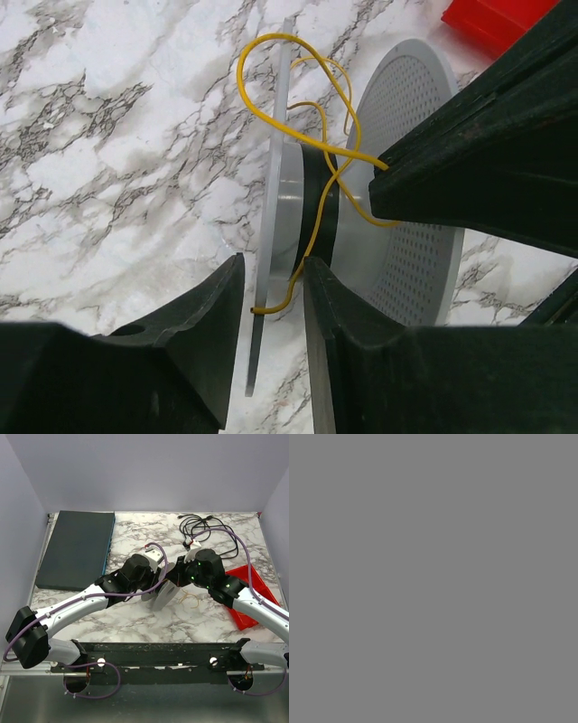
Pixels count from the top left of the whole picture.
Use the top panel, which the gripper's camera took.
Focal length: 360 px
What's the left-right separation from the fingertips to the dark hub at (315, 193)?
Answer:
1.8 cm to the right
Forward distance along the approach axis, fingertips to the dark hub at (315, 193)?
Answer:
around 3.9 cm
